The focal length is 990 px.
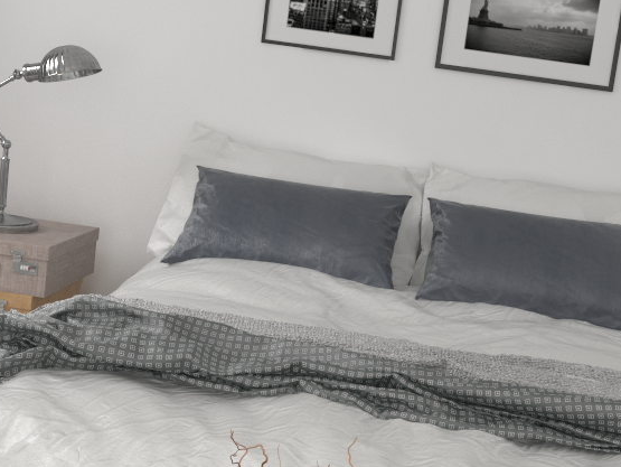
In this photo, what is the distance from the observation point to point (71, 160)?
167 inches

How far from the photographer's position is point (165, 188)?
13.8ft

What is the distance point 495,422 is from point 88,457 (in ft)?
2.94

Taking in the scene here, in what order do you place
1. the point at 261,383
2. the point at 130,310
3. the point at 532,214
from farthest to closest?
the point at 532,214
the point at 130,310
the point at 261,383

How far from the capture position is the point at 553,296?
11.0 ft

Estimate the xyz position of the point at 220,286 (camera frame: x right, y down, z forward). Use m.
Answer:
(-0.29, 0.17, 3.25)

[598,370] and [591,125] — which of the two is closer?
[598,370]

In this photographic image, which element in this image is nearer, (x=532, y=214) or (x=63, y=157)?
(x=532, y=214)

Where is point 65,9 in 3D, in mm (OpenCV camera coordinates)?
(-994, -913, 4153)

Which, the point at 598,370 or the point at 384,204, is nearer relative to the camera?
the point at 598,370

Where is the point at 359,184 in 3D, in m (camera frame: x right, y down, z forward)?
(0.19, -0.19, 3.82)

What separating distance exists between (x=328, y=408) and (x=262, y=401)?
0.53 ft

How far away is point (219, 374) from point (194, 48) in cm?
211

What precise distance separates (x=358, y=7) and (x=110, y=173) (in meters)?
1.24

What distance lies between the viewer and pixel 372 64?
4.02 m

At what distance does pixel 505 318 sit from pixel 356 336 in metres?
0.80

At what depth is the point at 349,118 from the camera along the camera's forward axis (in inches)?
160

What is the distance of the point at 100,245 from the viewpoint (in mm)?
4273

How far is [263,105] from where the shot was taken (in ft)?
13.4

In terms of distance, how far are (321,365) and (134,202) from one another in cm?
210

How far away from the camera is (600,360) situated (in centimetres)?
281

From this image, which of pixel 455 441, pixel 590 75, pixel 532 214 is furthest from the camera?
pixel 590 75

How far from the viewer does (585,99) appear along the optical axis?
3924mm
